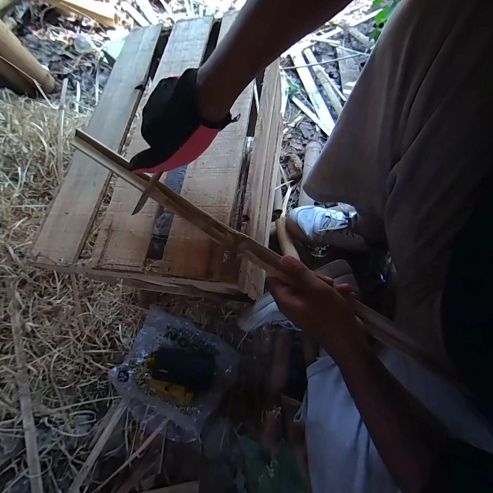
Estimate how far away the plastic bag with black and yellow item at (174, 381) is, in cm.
59.9
